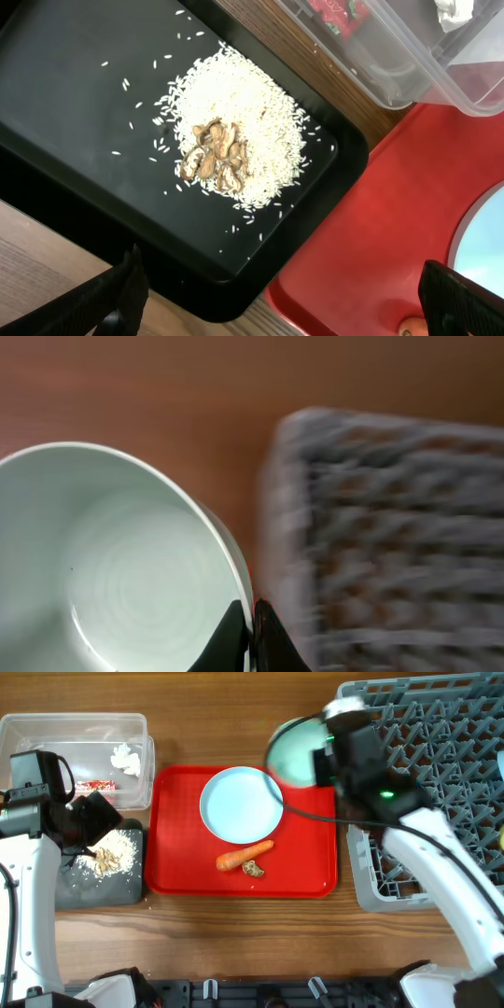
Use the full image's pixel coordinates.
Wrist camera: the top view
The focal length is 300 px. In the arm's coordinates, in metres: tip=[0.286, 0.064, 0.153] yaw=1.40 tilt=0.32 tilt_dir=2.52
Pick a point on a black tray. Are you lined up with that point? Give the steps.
Black tray: at (68, 84)
Where the gripper would land: (255, 177)
Error right in the picture ≈ -0.136 m
Error up in the picture ≈ 0.072 m
Picture right, in the arm's axes = (cos(yaw), sin(yaw)) = (cos(1.40), sin(1.40)) = (0.170, 0.985)
Picture up, in the arm's axes = (-sin(yaw), cos(yaw)) = (-0.985, 0.170)
Move = error right × picture right + error up × picture up = -0.136 × (0.170, 0.985) + 0.072 × (-0.985, 0.170) = (-0.094, -0.122) m
Goal = tip + move = (0.286, 0.064) + (-0.094, -0.122) = (0.192, -0.058) m
Length of the move = √((-0.094)² + (-0.122)²) = 0.154 m
Lined up (within 0.02 m)? 0.154 ≥ 0.02, so no
